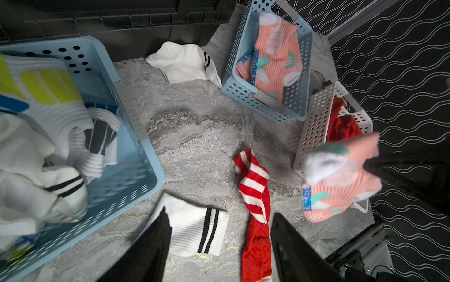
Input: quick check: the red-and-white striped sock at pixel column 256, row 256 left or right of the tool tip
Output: right
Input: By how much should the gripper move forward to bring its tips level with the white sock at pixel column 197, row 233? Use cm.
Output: 11.2
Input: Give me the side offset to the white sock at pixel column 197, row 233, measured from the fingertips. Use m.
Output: 0.043 to the left
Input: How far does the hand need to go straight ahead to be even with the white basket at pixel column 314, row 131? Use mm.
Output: 326
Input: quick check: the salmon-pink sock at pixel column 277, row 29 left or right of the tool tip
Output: right
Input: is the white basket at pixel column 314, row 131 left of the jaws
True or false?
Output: False.
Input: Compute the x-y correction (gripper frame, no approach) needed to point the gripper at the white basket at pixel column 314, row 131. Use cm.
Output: 25.6 to the right, 10.2 down
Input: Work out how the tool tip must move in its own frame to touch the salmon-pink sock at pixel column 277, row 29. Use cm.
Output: 13.2 to the right, 12.5 up, 37.2 forward
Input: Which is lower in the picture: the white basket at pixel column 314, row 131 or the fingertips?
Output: The fingertips.
